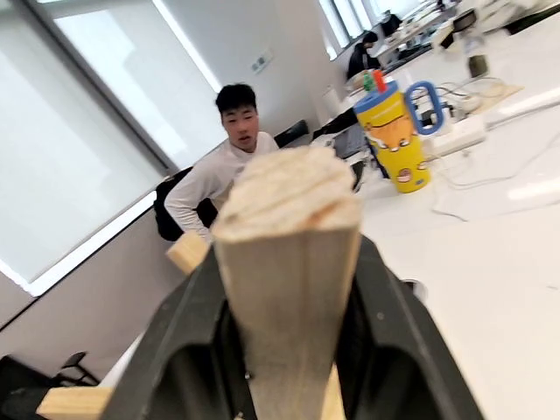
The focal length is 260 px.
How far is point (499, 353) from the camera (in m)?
0.250
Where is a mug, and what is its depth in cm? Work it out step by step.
Position in the image: (386, 114)
Endpoints: (387, 85), (426, 164)
Span in the image = √((426 − 387)² + (164 − 85)²) = 88 px
Actual span ≈ 17.3 cm
Depth = focal length × actual span / span in the image = 260 × 17.3 / 88 = 51.1 cm
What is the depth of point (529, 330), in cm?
24.9
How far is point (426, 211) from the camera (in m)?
0.473
